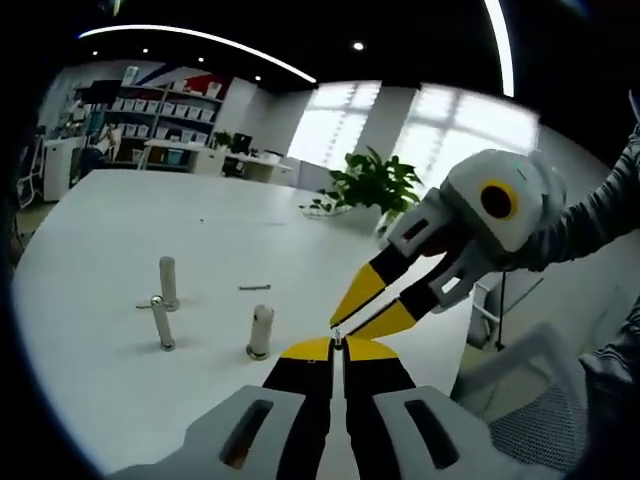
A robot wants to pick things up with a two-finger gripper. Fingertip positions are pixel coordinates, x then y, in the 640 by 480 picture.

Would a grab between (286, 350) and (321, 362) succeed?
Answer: No

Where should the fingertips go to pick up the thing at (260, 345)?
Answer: [[238, 318], [283, 345]]

